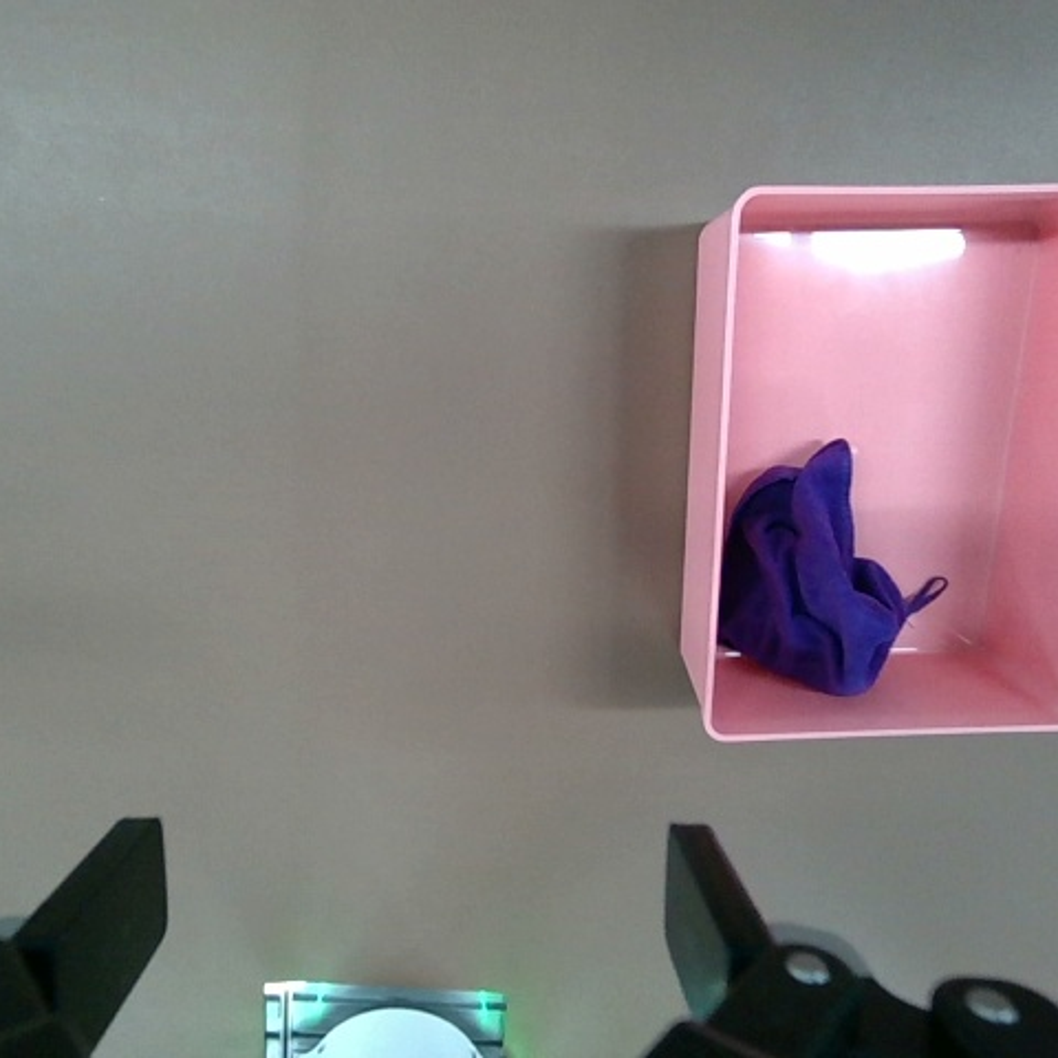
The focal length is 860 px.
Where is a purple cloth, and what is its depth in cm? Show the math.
Pixel: (816, 611)
Edges: (737, 507), (899, 628)
Size in the image = √((899 - 737)² + (628 - 507)²) = 202 px
Actual size ≈ 12.7 cm
Distance = focal length · actual size / size in the image = 860 · 12.7 / 202 = 54.1 cm
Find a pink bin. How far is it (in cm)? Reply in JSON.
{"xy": [964, 331], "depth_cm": 55.8}
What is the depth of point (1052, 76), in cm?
52.0
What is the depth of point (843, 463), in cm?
54.8
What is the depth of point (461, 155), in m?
0.53
